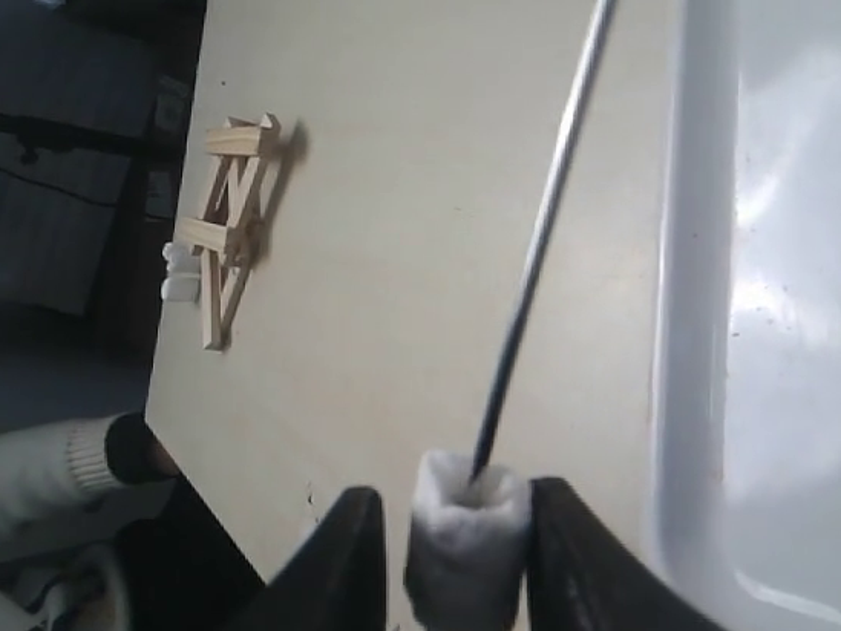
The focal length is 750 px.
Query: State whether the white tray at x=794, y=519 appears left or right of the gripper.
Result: right
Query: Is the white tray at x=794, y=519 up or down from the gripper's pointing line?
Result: down
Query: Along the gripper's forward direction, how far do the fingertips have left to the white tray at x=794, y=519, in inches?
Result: 2.8 inches
